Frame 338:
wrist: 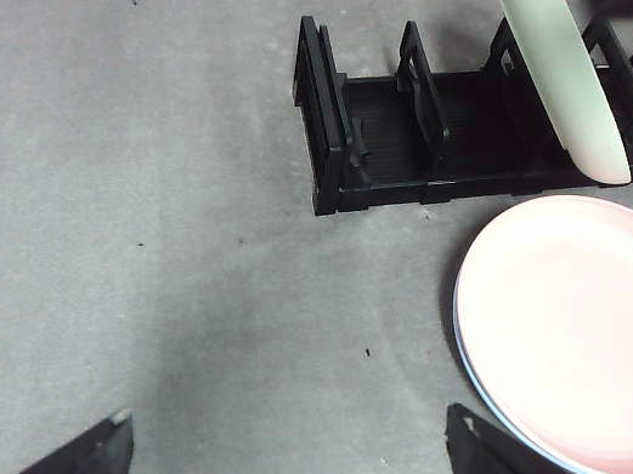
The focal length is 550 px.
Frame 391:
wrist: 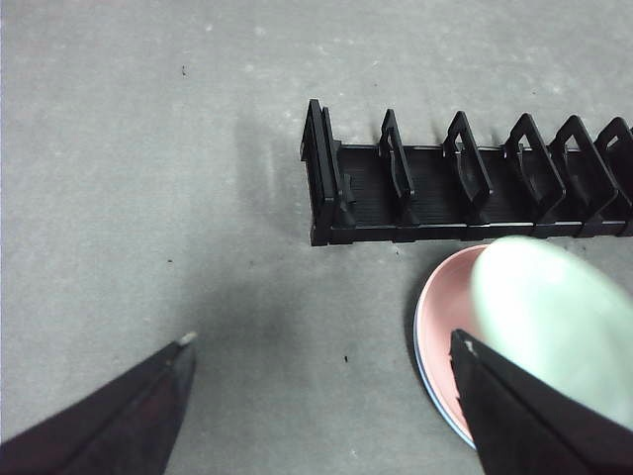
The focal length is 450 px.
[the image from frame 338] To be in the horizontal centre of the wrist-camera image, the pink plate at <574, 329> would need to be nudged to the left.
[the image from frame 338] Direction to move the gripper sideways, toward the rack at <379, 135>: right.
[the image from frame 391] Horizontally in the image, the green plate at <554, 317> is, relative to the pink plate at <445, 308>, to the right.
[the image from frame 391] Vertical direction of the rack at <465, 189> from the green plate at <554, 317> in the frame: up
